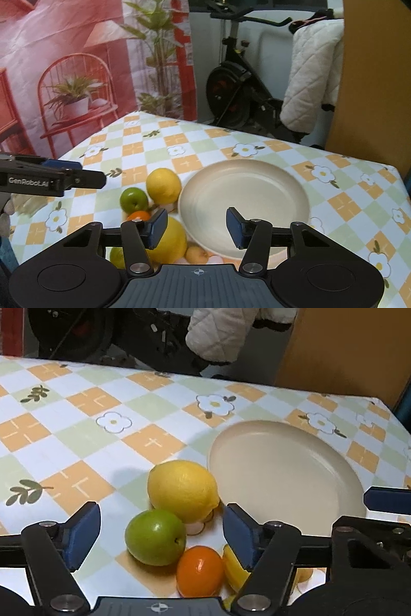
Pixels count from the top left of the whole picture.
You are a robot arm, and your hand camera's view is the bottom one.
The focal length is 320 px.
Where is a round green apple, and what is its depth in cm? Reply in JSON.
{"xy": [155, 536], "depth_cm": 22.7}
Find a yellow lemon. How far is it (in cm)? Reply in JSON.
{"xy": [184, 490], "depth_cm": 25.6}
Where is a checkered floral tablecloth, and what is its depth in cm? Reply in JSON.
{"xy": [19, 436], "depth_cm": 34.1}
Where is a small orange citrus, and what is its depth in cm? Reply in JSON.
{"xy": [200, 572], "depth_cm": 21.5}
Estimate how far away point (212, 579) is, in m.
0.215
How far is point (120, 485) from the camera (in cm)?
31.1
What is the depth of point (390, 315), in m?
0.513
